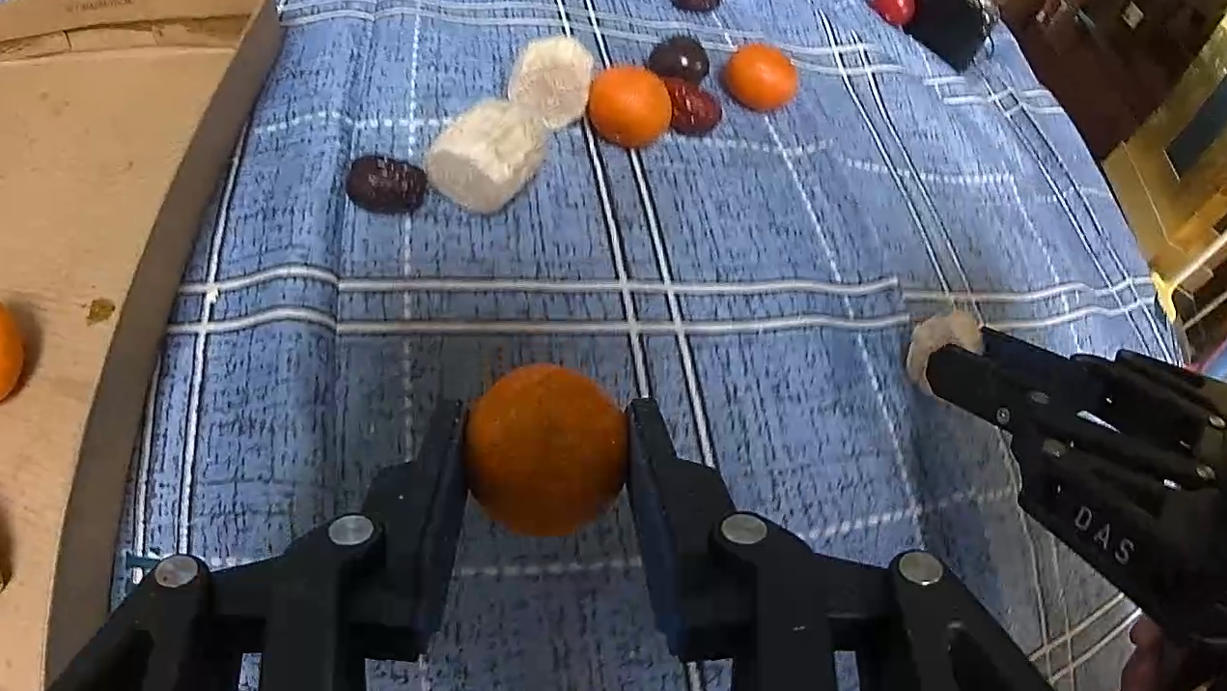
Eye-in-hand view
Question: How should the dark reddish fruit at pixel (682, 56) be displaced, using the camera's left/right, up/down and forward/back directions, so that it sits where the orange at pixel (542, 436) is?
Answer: 0.059 m to the left, 0.120 m down and 0.142 m back.

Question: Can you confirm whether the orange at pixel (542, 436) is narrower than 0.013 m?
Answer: No.

